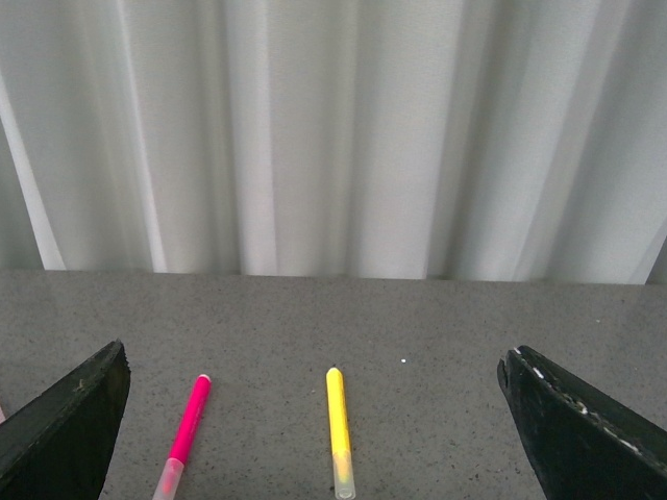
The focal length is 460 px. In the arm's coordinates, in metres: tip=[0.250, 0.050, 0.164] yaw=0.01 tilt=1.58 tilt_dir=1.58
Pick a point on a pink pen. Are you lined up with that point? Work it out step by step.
Pink pen: pixel (174, 466)
Going straight down, the gripper lands: below the picture
Gap right in the picture ≈ -0.105 m
Gap up in the picture ≈ 0.159 m
Picture right, in the arm's axes = (cos(yaw), sin(yaw)) = (cos(0.01), sin(0.01)) = (1.000, 0.010)
Picture up, in the arm's axes = (-sin(yaw), cos(yaw)) = (-0.010, 1.000)
Move = gap right · picture right + gap up · picture up = -0.105 · (1.000, 0.010) + 0.159 · (-0.010, 1.000) = (-0.107, 0.158) m
New position = tip + move = (0.250, 0.050) + (-0.107, 0.158) = (0.143, 0.208) m
Length of the move = √((-0.107)² + 0.158²) = 0.191 m
Lined up (within 0.02 m)? 0.191 ≥ 0.02, so no
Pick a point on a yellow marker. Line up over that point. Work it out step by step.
Yellow marker: pixel (343, 471)
Going straight down, the gripper lands: below the picture
Gap right in the picture ≈ 0.027 m
Gap up in the picture ≈ 0.153 m
Picture right, in the arm's axes = (cos(yaw), sin(yaw)) = (cos(0.01), sin(0.01)) = (1.000, 0.010)
Picture up, in the arm's axes = (-sin(yaw), cos(yaw)) = (-0.010, 1.000)
Move = gap right · picture right + gap up · picture up = 0.027 · (1.000, 0.010) + 0.153 · (-0.010, 1.000) = (0.025, 0.153) m
New position = tip + move = (0.250, 0.050) + (0.025, 0.153) = (0.275, 0.203) m
Length of the move = √(0.025² + 0.153²) = 0.155 m
Lined up before the move (within 0.02 m)? 0.155 ≥ 0.02, so no
